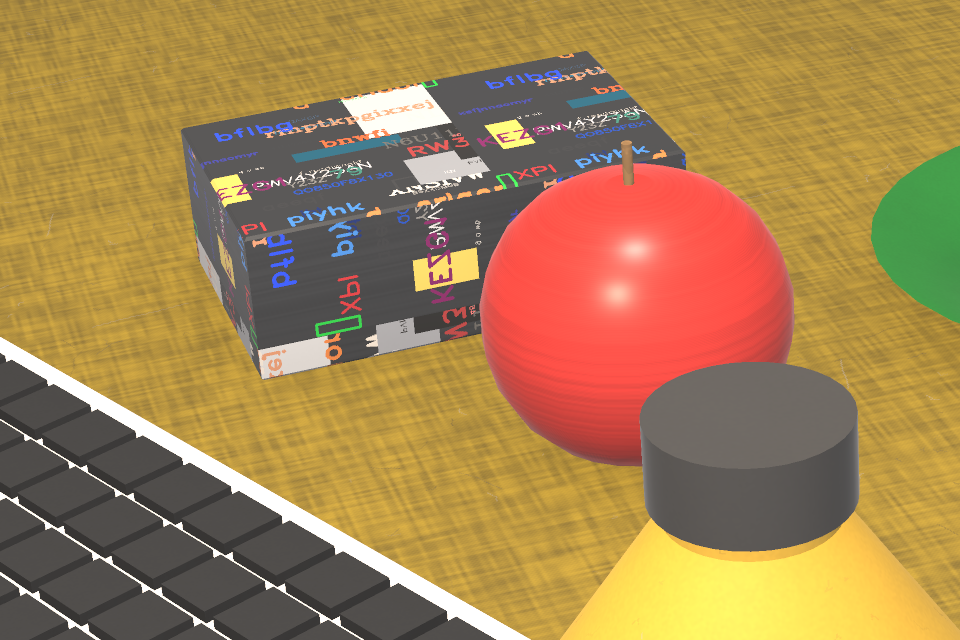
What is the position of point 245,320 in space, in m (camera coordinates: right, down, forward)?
(-0.060, 0.000, 0.747)

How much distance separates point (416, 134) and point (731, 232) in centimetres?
13.6

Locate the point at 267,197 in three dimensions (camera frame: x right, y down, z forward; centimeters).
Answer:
(-5.4, -3.1, 74.3)

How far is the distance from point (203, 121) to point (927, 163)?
0.764 feet

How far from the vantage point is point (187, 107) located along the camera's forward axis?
90.4 cm

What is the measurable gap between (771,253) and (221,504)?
0.451 ft

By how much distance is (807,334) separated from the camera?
0.740m

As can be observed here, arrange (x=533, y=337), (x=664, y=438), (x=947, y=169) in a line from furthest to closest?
(x=947, y=169), (x=533, y=337), (x=664, y=438)

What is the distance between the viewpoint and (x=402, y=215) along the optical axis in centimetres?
73.3

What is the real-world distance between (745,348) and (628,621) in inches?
10.00

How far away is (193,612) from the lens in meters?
0.620

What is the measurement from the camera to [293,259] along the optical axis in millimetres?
729

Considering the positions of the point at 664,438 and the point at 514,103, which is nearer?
the point at 664,438

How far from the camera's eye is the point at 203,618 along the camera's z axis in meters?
0.617

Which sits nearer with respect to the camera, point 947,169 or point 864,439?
point 864,439

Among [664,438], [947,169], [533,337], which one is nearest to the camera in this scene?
[664,438]

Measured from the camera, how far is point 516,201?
2.430ft

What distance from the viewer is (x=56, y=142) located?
2.914ft

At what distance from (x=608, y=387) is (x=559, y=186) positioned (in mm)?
54

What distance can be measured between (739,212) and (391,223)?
0.340 ft

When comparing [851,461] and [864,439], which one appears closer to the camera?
[851,461]

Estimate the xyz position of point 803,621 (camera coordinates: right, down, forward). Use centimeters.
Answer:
(4.4, 4.1, 39.8)

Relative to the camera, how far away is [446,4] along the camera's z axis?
3.167 feet
